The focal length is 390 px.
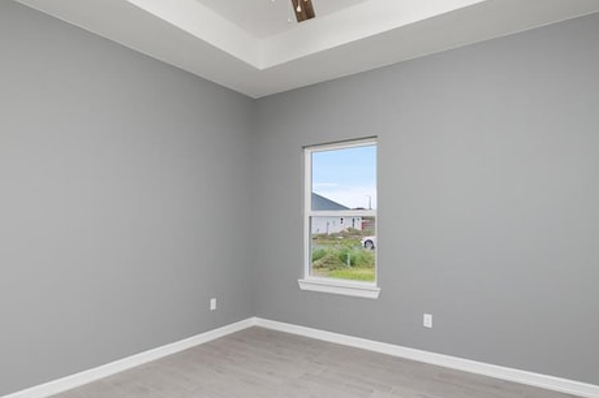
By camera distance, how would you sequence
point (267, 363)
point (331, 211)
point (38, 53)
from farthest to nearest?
1. point (331, 211)
2. point (267, 363)
3. point (38, 53)

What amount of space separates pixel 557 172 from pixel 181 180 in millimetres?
3125

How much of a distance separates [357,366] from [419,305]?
77cm

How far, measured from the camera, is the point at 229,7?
10.9ft

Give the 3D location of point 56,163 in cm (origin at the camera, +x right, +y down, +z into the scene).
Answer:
(-176, -25, 279)

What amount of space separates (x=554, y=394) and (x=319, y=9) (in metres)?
3.45

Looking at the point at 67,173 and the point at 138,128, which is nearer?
the point at 67,173

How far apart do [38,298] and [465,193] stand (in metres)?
3.34

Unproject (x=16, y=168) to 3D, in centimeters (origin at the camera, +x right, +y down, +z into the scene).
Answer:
(-189, -20, 257)

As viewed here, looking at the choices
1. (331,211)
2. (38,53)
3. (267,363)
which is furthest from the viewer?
(331,211)

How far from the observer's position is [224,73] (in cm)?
394

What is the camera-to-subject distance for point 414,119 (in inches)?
140

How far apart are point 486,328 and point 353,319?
1.19m

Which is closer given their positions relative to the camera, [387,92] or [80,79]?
[80,79]

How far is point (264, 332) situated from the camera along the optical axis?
4.22 m

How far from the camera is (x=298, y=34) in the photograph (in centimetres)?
363

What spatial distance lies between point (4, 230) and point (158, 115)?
5.17 feet

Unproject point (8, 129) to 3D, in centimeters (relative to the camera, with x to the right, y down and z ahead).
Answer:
(-192, -45, 254)

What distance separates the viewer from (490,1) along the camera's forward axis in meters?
2.73

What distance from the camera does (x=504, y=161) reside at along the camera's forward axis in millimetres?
3123

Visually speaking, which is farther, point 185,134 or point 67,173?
point 185,134

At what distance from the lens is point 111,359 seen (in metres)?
3.04

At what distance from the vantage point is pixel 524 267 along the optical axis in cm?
299
